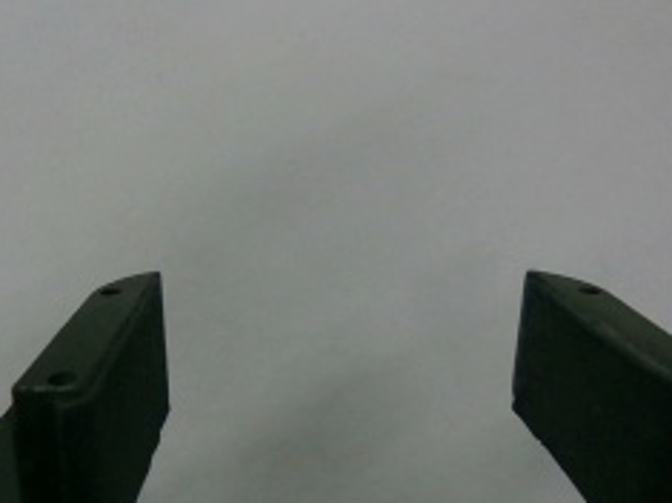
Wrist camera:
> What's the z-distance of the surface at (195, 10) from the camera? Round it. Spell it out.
twenty-one centimetres
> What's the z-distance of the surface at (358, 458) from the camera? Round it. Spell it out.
fourteen centimetres
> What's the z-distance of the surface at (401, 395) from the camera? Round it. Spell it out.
fourteen centimetres
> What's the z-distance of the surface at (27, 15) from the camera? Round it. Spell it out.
twenty-one centimetres
